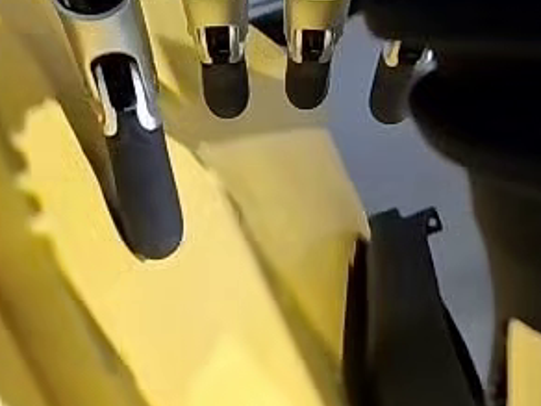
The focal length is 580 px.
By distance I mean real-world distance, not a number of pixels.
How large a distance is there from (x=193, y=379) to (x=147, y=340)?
18 millimetres

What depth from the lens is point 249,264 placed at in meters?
0.200

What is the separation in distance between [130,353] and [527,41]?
3.14 inches

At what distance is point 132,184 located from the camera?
0.110m

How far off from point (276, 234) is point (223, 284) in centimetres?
8.2

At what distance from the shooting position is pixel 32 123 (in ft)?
0.335

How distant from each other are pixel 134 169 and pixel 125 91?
0.014m

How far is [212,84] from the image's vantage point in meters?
0.191

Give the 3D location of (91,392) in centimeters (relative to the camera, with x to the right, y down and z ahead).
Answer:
(-2.9, 3.1, 9.2)

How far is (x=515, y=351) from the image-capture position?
7.3 cm

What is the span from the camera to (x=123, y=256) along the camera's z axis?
113 mm

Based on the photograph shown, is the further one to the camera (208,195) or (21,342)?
(208,195)

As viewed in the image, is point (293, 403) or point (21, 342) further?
point (293, 403)

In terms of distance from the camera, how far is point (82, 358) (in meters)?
0.092

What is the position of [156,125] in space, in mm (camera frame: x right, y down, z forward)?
(-21, -14, 109)

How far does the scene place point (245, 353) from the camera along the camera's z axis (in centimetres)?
15.9

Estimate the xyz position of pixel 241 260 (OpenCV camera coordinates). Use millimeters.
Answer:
(-10, 19, 193)

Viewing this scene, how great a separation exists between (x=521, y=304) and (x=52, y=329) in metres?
0.068

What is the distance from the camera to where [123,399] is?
9.6 centimetres

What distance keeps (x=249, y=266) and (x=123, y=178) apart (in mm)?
95
